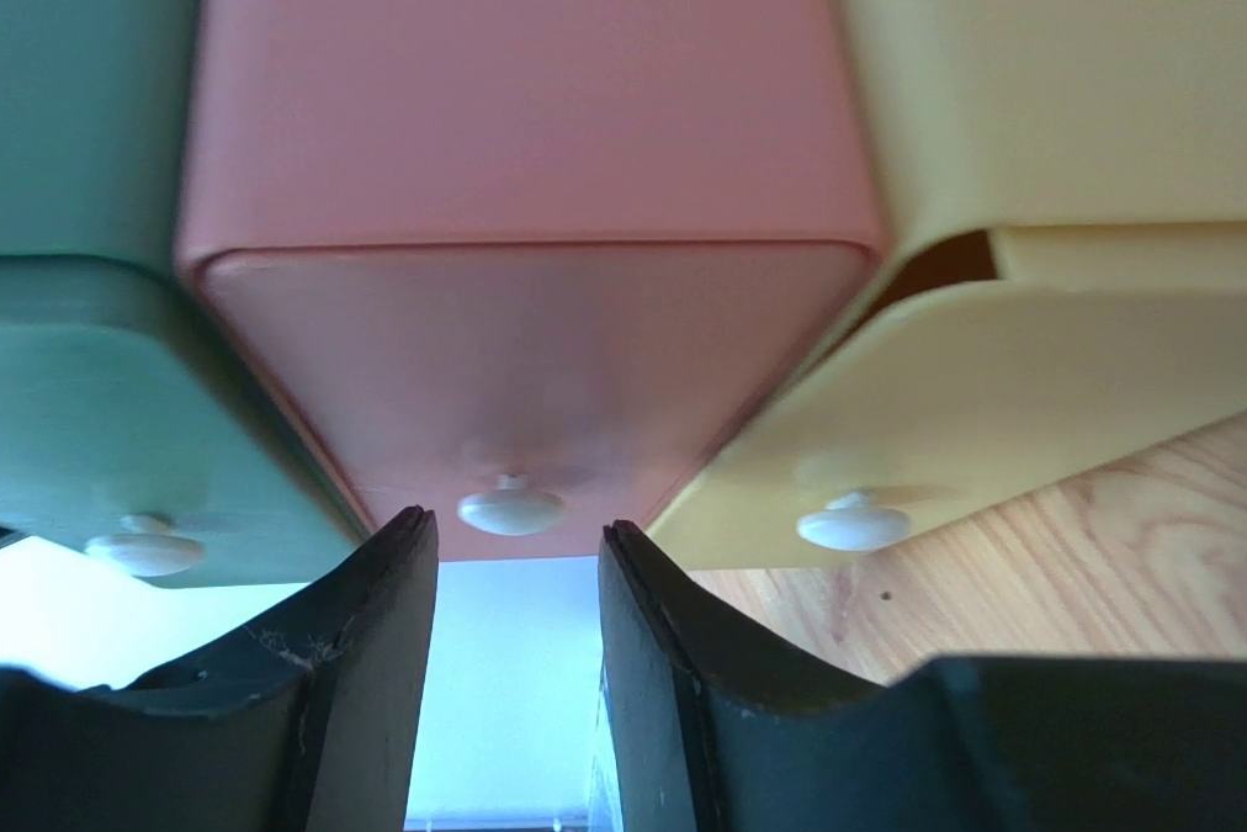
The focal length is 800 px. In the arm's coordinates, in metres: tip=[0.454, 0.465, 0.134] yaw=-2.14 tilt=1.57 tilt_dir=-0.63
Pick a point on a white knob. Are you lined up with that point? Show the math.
White knob: at (854, 525)
Going straight down, the gripper lands at: (509, 532)
Offset right in the picture ~ -0.004 m
Offset up in the picture ~ 0.008 m
Picture right, in the arm's axes = (cos(yaw), sin(yaw)) = (cos(-2.14), sin(-2.14)) = (-0.539, -0.842)
Picture up, in the arm's axes = (-sin(yaw), cos(yaw)) = (0.842, -0.539)
Move = offset right * picture right + offset up * picture up = -0.004 * (-0.539, -0.842) + 0.008 * (0.842, -0.539) = (0.009, -0.001) m
New position = tip + move = (0.454, 0.465) + (0.009, -0.001) = (0.463, 0.464) m
Distance to move = sqrt(0.009**2 + (-0.001)**2) = 0.009 m
Lined up (within 0.02 m)? 0.009 < 0.02, so yes
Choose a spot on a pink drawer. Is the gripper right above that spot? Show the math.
Pink drawer: at (531, 238)
Going straight down, the gripper lands at: (509, 532)
Offset right in the picture ~ 0.080 m
Offset up in the picture ~ -0.025 m, ignoring height (the point only appears above the landing spot because of the viewpoint)
Picture right, in the arm's axes = (cos(yaw), sin(yaw)) = (cos(-2.14), sin(-2.14)) = (-0.539, -0.842)
Picture up, in the arm's axes = (-sin(yaw), cos(yaw)) = (0.842, -0.539)
Move = offset right * picture right + offset up * picture up = 0.080 * (-0.539, -0.842) + (-0.025) * (0.842, -0.539) = (-0.064, -0.054) m
New position = tip + move = (0.454, 0.465) + (-0.064, -0.054) = (0.390, 0.411) m
Distance to move = sqrt((-0.064)**2 + (-0.054)**2) = 0.084 m
Lined up (within 0.02 m)? 0.084 >= 0.02, so no
